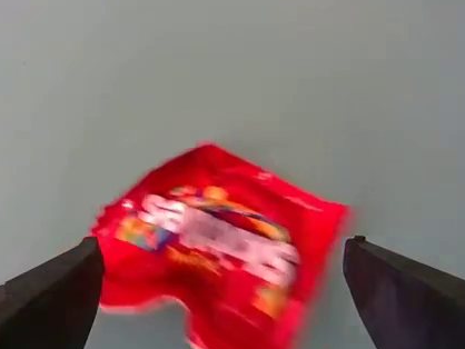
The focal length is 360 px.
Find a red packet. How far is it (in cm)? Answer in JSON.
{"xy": [217, 249], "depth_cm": 12.2}
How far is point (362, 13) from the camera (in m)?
0.168
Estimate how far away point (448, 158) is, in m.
0.149
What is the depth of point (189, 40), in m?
0.167
